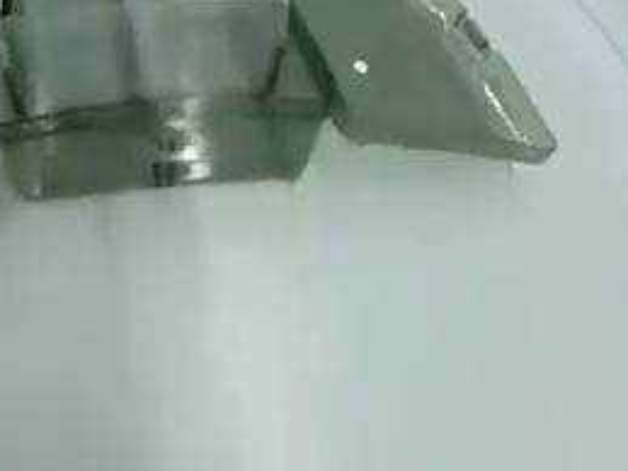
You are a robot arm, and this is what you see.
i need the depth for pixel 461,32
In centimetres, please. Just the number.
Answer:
26.4
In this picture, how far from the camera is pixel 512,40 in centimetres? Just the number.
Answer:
33.5
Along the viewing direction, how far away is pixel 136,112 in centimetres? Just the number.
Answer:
14.7
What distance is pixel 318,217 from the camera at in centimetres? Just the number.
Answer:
20.1
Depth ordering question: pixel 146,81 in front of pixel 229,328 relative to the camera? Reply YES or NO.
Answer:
NO
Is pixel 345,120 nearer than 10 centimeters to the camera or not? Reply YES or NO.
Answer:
NO
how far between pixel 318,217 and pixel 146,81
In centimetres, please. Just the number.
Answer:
9.1
